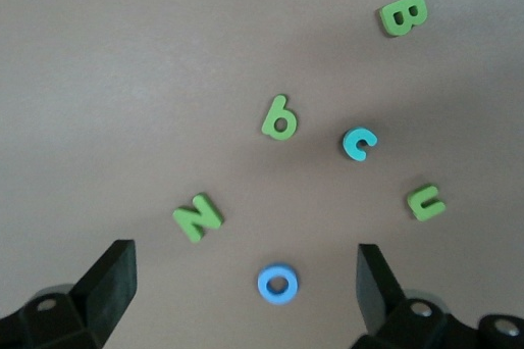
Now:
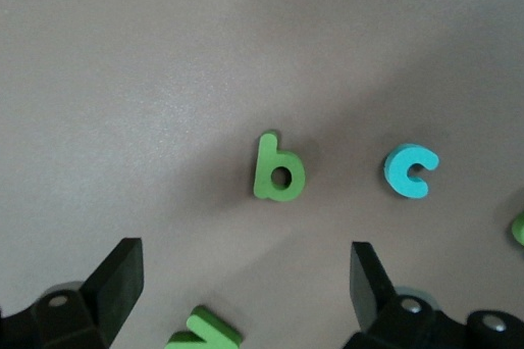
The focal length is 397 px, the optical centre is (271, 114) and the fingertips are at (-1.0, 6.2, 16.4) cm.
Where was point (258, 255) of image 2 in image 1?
[250, 170]
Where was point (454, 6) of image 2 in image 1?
[413, 53]
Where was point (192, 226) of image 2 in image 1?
[214, 140]
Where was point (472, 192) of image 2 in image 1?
[391, 167]
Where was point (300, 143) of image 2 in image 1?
[298, 107]
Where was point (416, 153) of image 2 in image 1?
[365, 133]
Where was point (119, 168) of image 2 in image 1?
[180, 89]
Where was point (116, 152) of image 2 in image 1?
[182, 78]
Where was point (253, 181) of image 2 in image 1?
[263, 122]
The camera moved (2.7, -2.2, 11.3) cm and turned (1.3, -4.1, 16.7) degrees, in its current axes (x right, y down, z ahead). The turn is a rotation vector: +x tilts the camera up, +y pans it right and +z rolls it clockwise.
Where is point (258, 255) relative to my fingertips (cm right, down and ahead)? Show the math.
Same point in image 1: (250, 170)
Lens distortion: small
With the camera's turn undone = (250, 170) rotated by (-1.3, 4.1, -16.7) degrees = (296, 179)
Parallax in y = 179 - 255 = -76 px
Pixels from centre = 179 - 114 = 65 px
Depth = (focal length * move down - pixels from centre * move ahead) / parallax = (397 * (-2.2) - 65 * 11.3) / (-76) = (-873.4 - 734.5) / (-76) = -1607.9 / (-76) = 21.2 cm
Right of the camera = (x - centre x) * depth / focal length = (258 - 271) * 21.2 / 397 = -0.7 cm
Down from the camera = (y - centre y) * depth / focal length = (255 - 114) * 21.2 / 397 = 7.5 cm
From the fingertips = (right, down, depth) - fingertips = (-0.7, 7.5, 21.2) - (-1.0, 6.2, 16.4) = (0.3, 1.3, 4.8) cm
Would closing now pinch that exact spot? no
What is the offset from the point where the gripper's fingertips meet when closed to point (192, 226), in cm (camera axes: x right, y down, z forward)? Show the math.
Same point in image 1: (214, 140)
Lens distortion: small
With the camera's turn undone = (214, 140) rotated by (-1.3, 4.1, -16.7) degrees = (253, 160)
Parallax in y = 160 - 226 = -66 px
Pixels from centre = 160 - 114 = 46 px
Depth = (focal length * move down - pixels from centre * move ahead) / parallax = (397 * (-2.2) - 46 * 11.3) / (-66) = (-873.4 - 519.8) / (-66) = -1393.2 / (-66) = 21.1 cm
Right of the camera = (x - centre x) * depth / focal length = (192 - 271) * 21.1 / 397 = -4.2 cm
Down from the camera = (y - centre y) * depth / focal length = (226 - 114) * 21.1 / 397 = 6.0 cm
From the fingertips = (right, down, depth) - fingertips = (-4.2, 6.0, 21.1) - (-1.0, 6.2, 16.4) = (-3.2, -0.2, 4.7) cm
Would closing now pinch that exact spot? no
